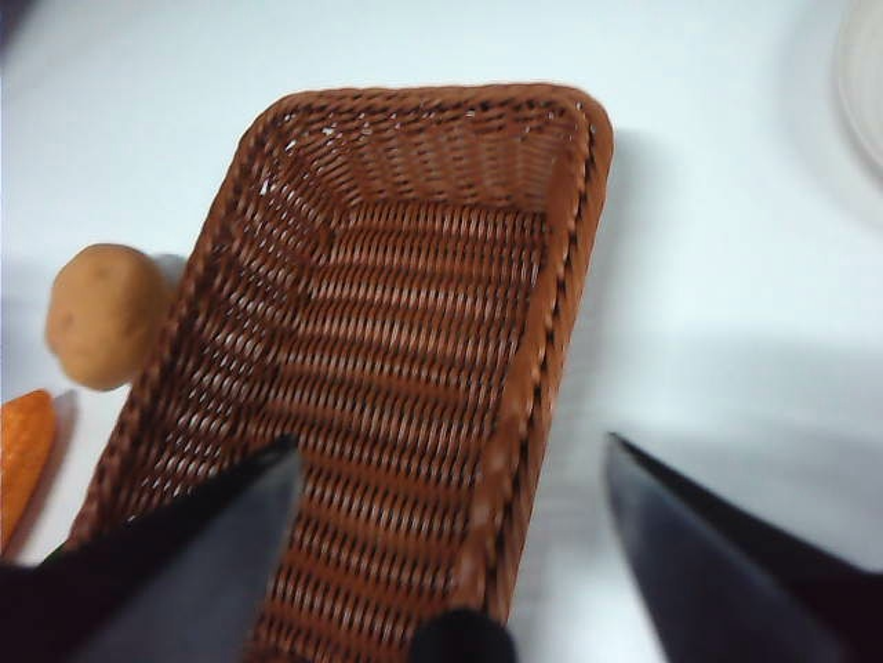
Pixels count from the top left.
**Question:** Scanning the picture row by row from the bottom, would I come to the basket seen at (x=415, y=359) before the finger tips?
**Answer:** no

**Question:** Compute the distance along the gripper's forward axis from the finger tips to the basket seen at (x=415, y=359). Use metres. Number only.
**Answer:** 0.185

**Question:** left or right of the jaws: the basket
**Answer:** left

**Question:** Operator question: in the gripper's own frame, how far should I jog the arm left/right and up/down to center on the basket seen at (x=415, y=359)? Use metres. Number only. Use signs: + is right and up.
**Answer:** (-0.019, -0.056)

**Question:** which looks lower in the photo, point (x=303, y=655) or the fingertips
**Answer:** point (x=303, y=655)

